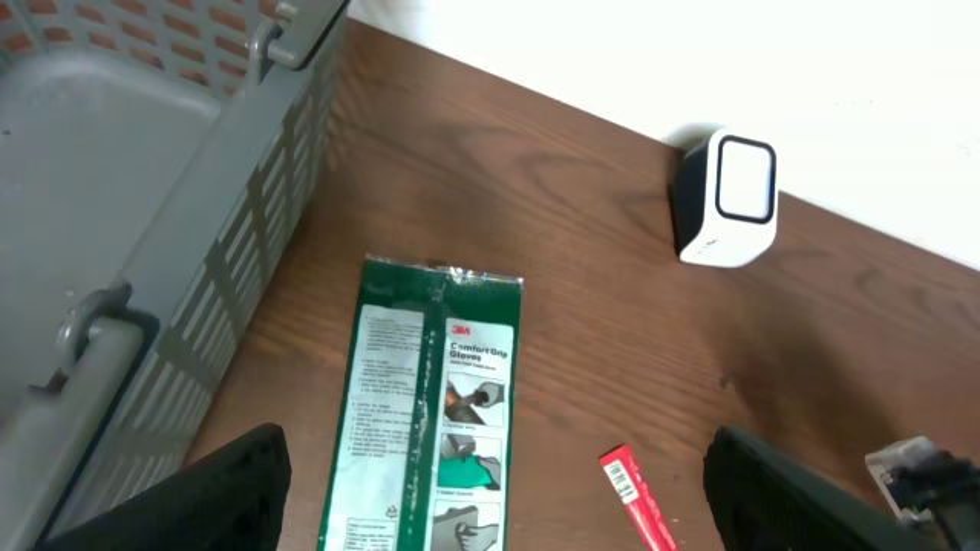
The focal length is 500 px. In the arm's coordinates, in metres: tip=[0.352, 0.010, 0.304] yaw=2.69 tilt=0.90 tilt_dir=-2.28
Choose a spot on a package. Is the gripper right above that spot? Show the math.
Package: at (417, 492)
Where the gripper would land: (360, 479)
Gap right in the image ≈ 0.042 m
Gap up in the image ≈ -0.009 m
Image right, in the arm's axes = (cos(yaw), sin(yaw)) = (cos(2.69), sin(2.69)) = (-0.900, 0.436)
Image up, in the arm's axes = (-sin(yaw), cos(yaw)) = (-0.436, -0.900)
Move = gap right × image right + gap up × image up = 0.042 × (-0.900, 0.436) + (-0.009) × (-0.436, -0.900) = (-0.034, 0.026) m
Goal = tip + move = (0.352, 0.010) + (-0.034, 0.026) = (0.318, 0.036) m
Distance to move = √((-0.034)² + 0.026²) = 0.043 m
Lined up (within 0.02 m)? 0.043 ≥ 0.02, so no
